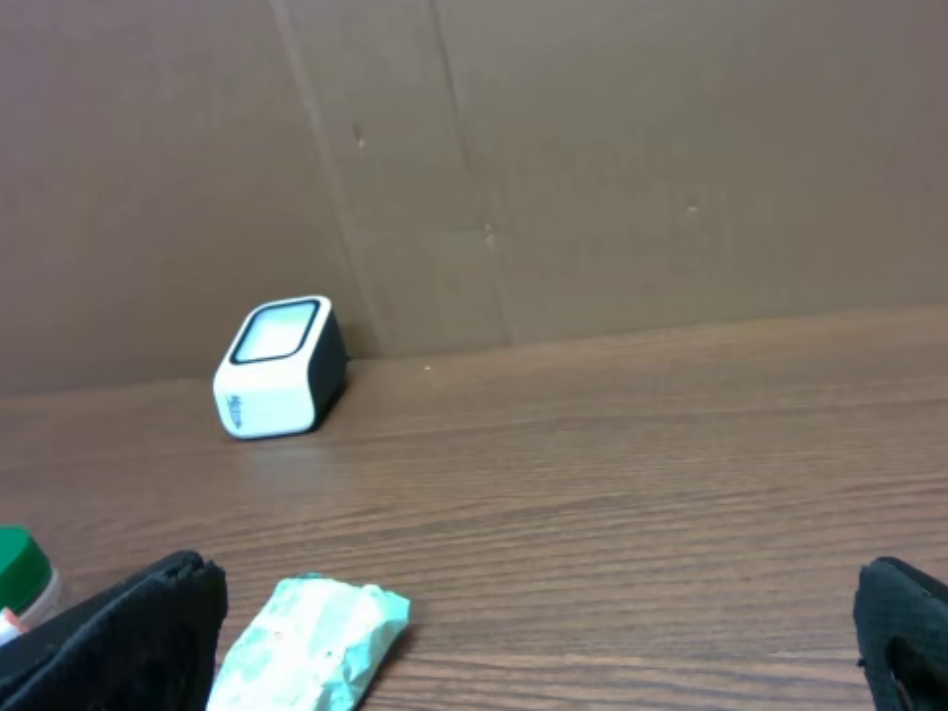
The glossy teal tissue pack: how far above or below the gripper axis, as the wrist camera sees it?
17.7 centimeters down.
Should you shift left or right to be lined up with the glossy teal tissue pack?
Left.
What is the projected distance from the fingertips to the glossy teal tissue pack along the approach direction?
Around 14.9 centimeters.
